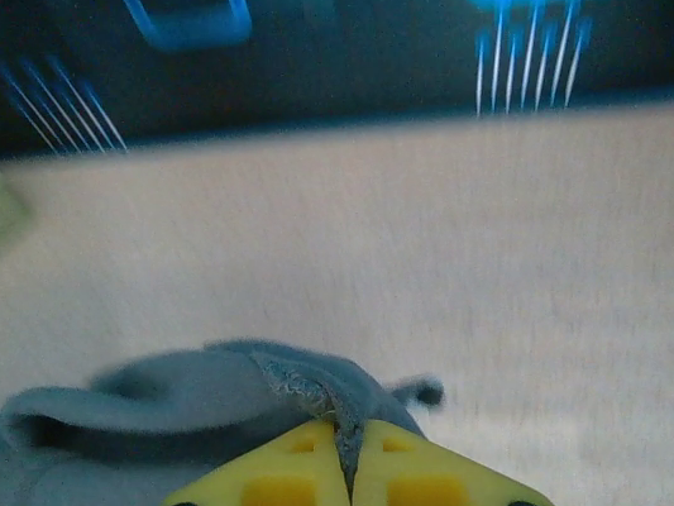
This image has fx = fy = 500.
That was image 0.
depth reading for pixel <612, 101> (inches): 24
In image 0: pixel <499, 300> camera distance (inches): 19
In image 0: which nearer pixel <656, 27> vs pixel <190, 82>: pixel <656, 27>
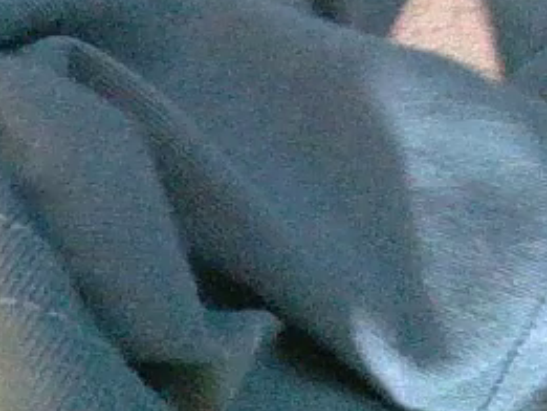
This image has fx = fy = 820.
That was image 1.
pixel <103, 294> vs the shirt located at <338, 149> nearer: pixel <103, 294>
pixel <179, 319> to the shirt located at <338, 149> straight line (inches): 3
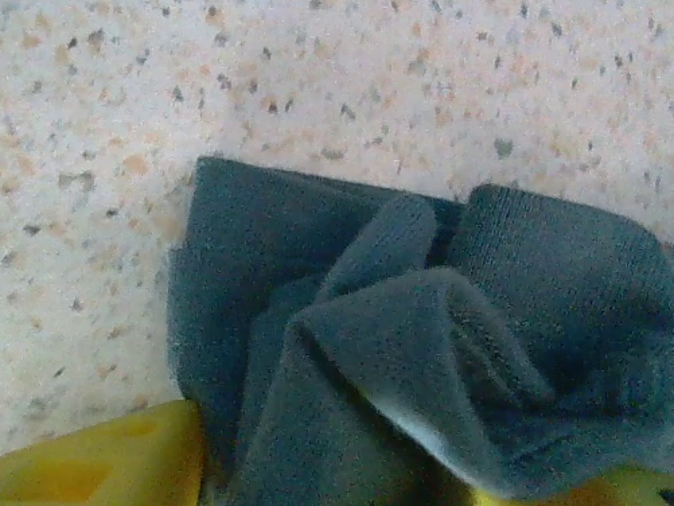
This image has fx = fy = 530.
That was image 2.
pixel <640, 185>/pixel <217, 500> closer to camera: pixel <217, 500>
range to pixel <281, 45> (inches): 4
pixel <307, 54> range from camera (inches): 4
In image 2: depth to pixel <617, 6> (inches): 5
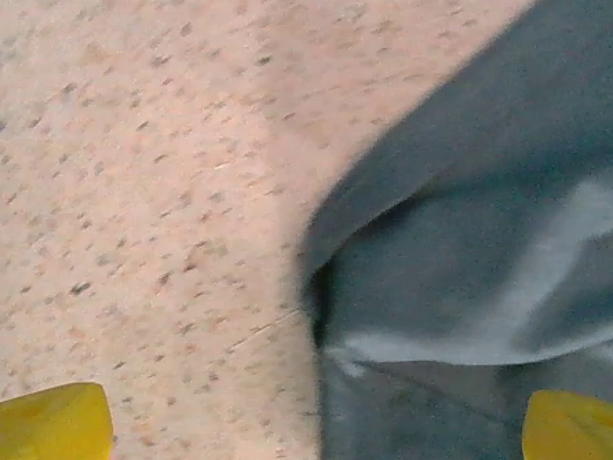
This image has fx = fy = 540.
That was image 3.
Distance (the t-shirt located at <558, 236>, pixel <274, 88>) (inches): 4
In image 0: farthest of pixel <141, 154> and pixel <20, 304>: pixel <141, 154>
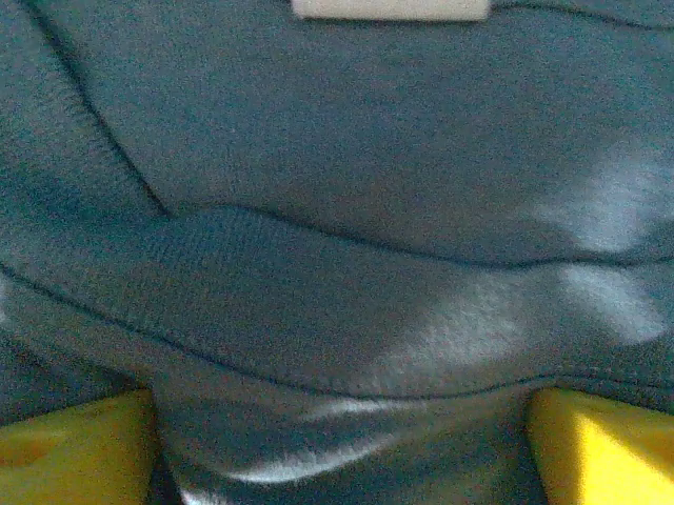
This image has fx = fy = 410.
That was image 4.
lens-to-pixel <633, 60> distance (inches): 4
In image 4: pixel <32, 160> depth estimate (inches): 3
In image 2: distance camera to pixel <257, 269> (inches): 4
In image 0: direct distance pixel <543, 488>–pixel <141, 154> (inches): 25
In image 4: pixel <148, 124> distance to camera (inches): 3
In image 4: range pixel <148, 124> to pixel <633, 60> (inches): 4
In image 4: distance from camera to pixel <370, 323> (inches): 3
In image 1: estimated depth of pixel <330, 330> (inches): 5
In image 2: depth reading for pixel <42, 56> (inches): 3
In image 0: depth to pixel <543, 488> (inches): 15
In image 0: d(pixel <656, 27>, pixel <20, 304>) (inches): 31
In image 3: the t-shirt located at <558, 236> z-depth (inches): 7
